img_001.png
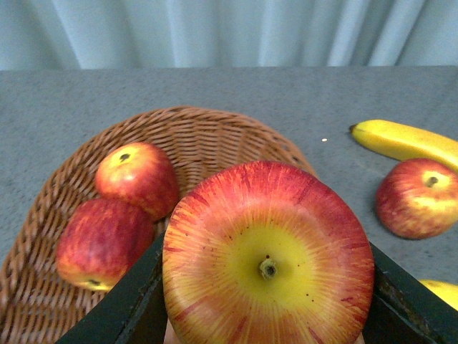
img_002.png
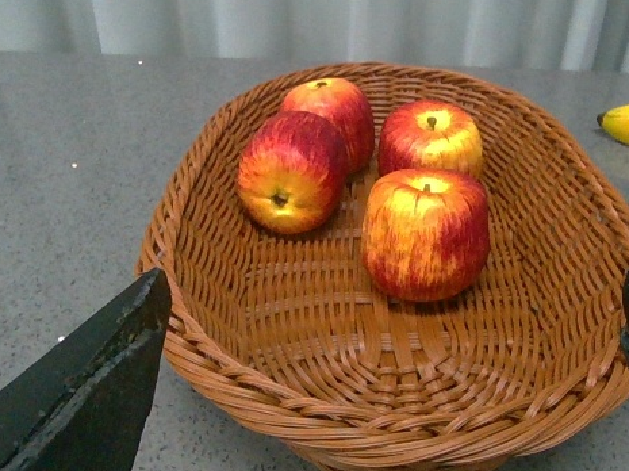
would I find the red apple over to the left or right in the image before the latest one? left
